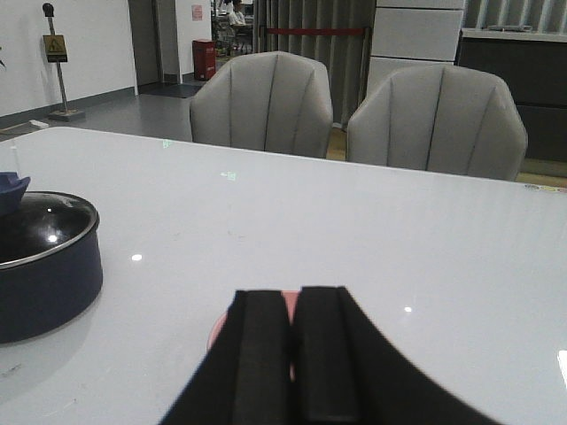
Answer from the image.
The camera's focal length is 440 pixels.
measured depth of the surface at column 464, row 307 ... 49.4 cm
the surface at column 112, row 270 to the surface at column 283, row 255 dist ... 21.7 cm
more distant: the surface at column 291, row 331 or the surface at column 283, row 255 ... The surface at column 283, row 255
